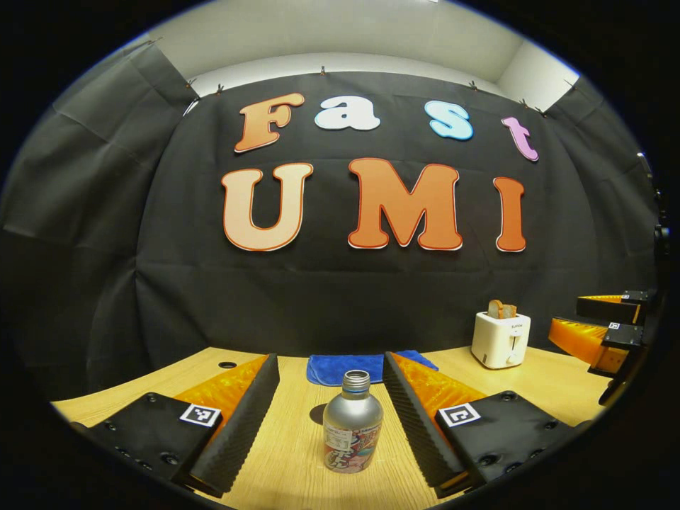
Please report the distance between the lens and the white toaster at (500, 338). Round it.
17 inches

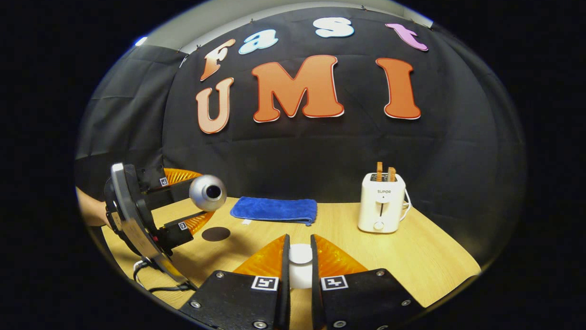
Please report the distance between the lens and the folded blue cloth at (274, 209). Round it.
23 inches

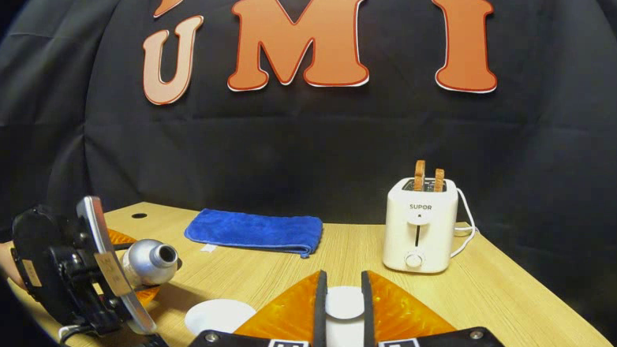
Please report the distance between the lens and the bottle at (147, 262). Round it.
9 inches

